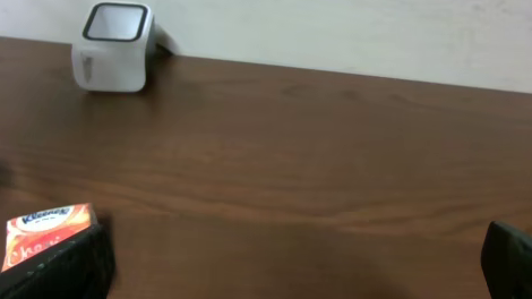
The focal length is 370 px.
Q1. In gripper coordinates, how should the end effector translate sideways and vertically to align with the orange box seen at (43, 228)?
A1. left: 17.2 centimetres, down: 9.7 centimetres

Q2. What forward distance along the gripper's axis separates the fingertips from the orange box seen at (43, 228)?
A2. 12.4 centimetres

